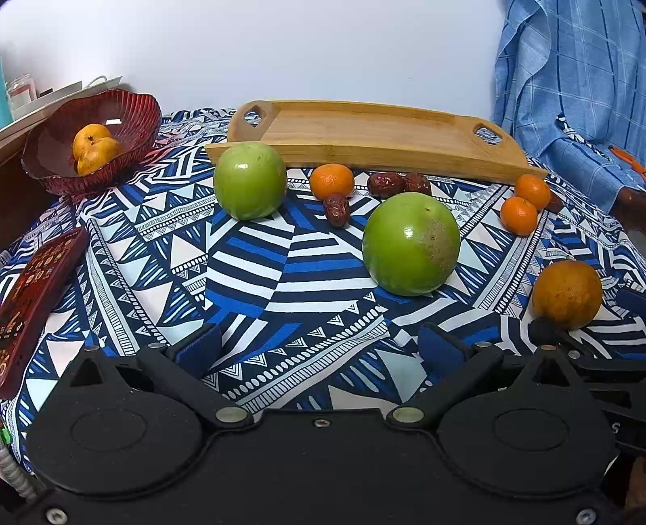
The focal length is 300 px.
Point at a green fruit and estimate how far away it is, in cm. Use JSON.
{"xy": [411, 234], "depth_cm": 14.3}
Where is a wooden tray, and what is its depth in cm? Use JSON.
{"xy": [308, 132], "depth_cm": 35.4}
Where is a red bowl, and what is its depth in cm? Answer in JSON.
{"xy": [99, 108], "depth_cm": 33.3}
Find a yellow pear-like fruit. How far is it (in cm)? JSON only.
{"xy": [101, 150], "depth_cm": 27.0}
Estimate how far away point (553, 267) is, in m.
0.144
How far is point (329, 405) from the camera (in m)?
0.122
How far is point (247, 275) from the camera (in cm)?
18.3
